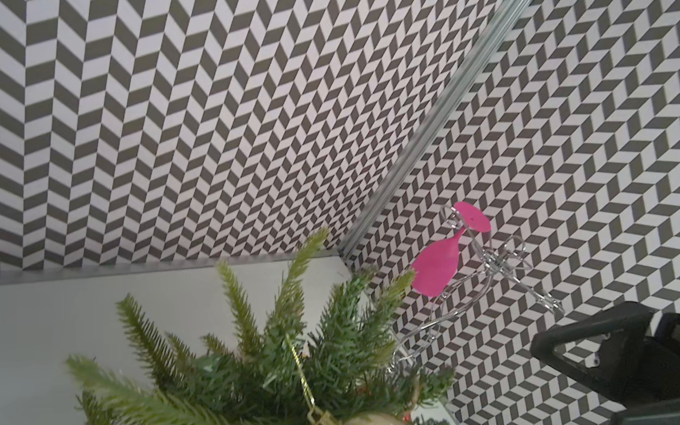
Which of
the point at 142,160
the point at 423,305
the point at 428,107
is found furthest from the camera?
the point at 423,305

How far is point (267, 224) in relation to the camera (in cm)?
74.9

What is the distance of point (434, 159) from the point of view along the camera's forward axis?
84.7 cm

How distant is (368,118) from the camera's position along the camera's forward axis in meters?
0.719

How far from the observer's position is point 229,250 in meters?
0.727

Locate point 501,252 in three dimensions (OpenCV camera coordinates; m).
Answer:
(0.316, 0.080, 0.765)

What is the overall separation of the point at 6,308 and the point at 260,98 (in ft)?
1.461

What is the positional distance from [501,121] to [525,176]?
0.109 meters

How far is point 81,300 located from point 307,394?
500 millimetres

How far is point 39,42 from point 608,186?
0.804 m

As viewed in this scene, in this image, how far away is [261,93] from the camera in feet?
1.787

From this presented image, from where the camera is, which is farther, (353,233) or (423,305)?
(353,233)

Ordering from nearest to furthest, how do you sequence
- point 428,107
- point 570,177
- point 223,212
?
point 223,212 → point 570,177 → point 428,107

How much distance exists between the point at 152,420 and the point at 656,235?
745 mm

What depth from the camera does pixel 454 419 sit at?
2.574ft

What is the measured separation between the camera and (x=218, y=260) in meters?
0.729

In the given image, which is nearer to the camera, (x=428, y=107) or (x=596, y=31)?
(x=596, y=31)

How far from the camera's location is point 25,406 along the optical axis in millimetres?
370

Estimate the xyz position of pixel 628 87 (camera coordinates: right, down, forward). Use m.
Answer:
(0.438, -0.174, 0.650)

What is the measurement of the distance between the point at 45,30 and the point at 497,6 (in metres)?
0.689

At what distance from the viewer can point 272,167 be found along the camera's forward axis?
652mm

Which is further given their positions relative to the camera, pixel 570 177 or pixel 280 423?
pixel 570 177

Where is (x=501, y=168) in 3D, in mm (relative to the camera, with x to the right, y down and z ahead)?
(306, -72, 765)
